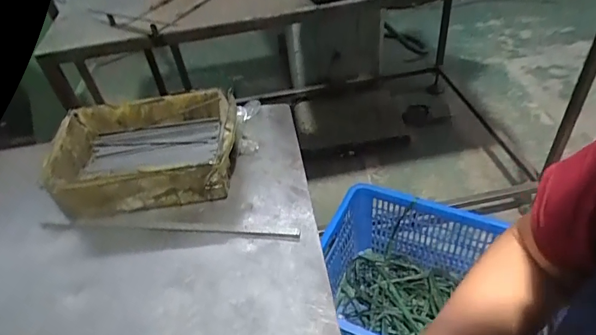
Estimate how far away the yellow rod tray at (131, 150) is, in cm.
62.0
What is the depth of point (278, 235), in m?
0.56
